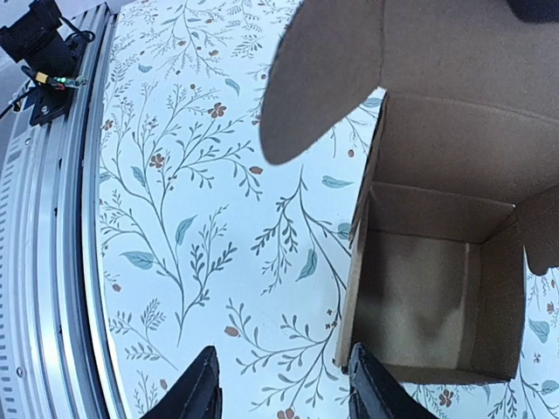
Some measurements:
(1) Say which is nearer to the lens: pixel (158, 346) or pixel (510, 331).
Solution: pixel (510, 331)
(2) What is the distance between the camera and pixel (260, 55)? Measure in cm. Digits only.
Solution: 31
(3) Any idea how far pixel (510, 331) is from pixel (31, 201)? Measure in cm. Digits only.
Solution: 45
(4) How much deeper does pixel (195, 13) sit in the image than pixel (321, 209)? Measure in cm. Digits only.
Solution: 13
